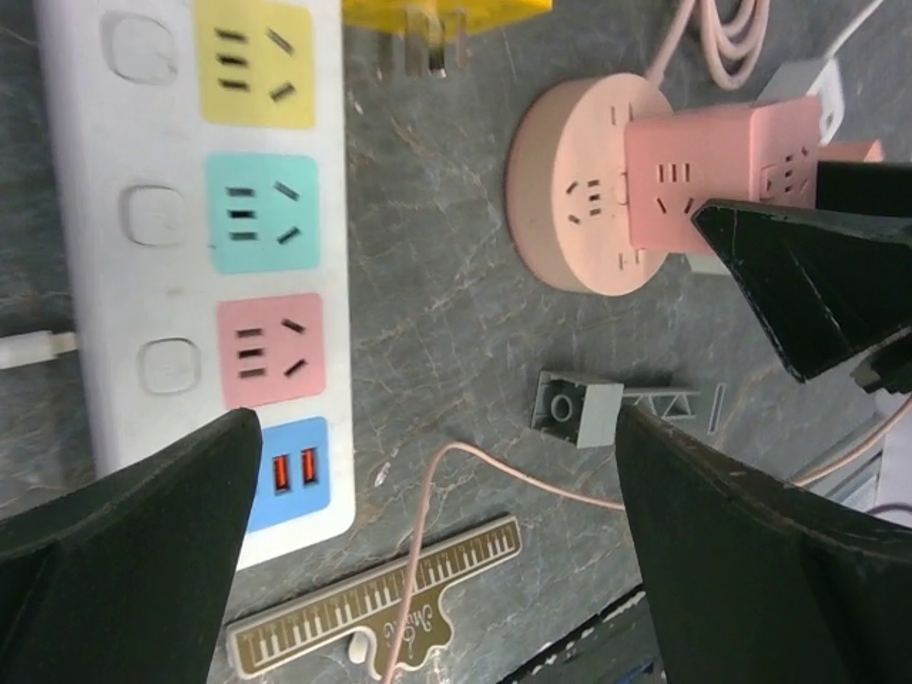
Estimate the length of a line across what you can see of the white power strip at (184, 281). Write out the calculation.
True size ≈ 7.8 cm
Endpoints: (73, 285), (347, 277)
Apparent size = √((347 - 73)² + (285 - 277)²) = 274 px
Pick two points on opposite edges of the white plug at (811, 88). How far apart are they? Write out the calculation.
True size ≈ 5.2 cm
Endpoints: (780, 67), (844, 111)
Apparent size = √((844 - 780)² + (111 - 67)²) = 78 px
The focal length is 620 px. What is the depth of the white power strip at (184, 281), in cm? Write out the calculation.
Distance = focal length × true size / apparent size = 620 × 7.8 / 274 = 17.6 cm
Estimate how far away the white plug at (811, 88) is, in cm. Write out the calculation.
Distance = focal length × true size / apparent size = 620 × 5.2 / 78 = 41.3 cm
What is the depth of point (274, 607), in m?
0.243
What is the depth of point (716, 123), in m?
0.241
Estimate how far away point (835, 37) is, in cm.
44.7
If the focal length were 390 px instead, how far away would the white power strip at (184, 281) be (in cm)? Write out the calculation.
Distance = focal length × true size / apparent size = 390 × 7.8 / 274 = 11.1 cm
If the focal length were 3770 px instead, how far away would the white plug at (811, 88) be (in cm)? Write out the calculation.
Distance = focal length × true size / apparent size = 3770 × 5.2 / 78 = 251.3 cm
